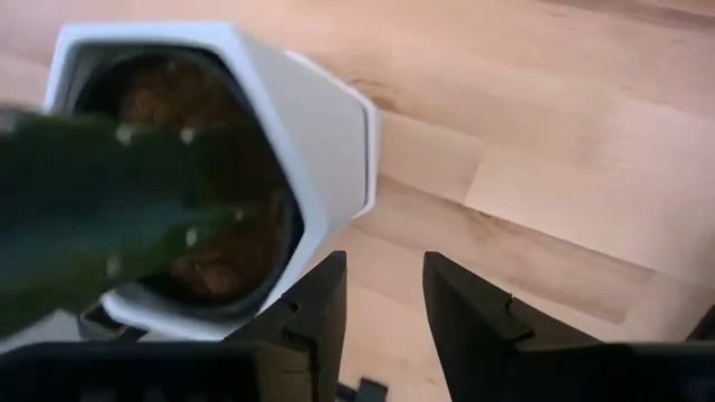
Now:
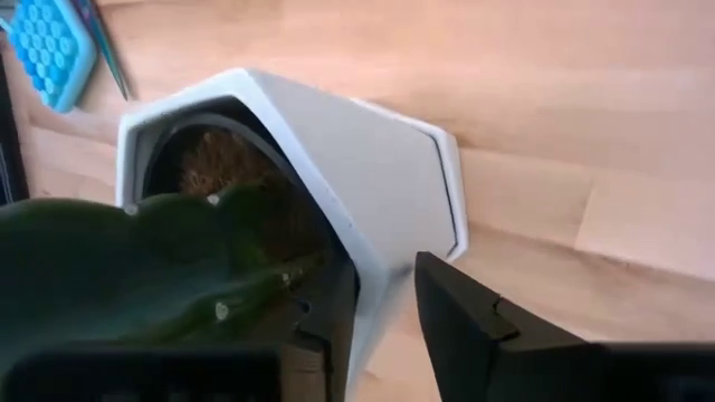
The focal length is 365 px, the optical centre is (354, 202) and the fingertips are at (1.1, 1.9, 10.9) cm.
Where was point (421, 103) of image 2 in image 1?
[358, 66]
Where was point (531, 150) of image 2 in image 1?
[442, 120]
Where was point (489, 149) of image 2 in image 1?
[408, 115]
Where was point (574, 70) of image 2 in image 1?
[486, 61]
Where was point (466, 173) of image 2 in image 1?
[385, 134]
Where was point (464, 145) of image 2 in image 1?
[387, 108]
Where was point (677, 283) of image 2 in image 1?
[526, 234]
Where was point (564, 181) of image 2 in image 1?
[464, 149]
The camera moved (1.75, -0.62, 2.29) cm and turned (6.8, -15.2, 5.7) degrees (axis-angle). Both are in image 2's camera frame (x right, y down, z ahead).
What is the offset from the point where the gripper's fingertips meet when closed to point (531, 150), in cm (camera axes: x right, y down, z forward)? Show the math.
Same point in image 1: (442, 120)
Lens distortion: small, but the parallax is too slight for a reliable depth
Estimated depth: about 19.1 cm
Right of the camera: about 9.4 cm
Down from the camera: about -2.8 cm
Offset = (right, down, depth) - fingertips = (9.4, -2.8, 19.1) - (1.1, 1.9, 10.9) = (8.3, -4.7, 8.2) cm
Would closing now pinch that exact spot? no
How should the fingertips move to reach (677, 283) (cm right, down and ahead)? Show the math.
Same point in image 1: (526, 234)
Lens distortion: small
With the camera's turn undone = (526, 234) rotated by (-6.8, 15.2, -5.7) degrees = (675, 262)
Shift in y = 262 - 283 = -21 px
Pixels from centre = 262 - 202 = 60 px
Depth = (focal length * move down - pixels from centre * move ahead) / shift = (365 * (-0.62) - 60 * 2.29) / (-21) = (-226.3 - 137.4) / (-21) = -363.7 / (-21) = 17.3 cm
Right of the camera: about 15.6 cm
Down from the camera: about 3.9 cm
Offset = (right, down, depth) - fingertips = (15.6, 3.9, 17.3) - (1.1, 1.9, 10.9) = (14.5, 2.0, 6.4) cm
Would closing now pinch that exact spot? no
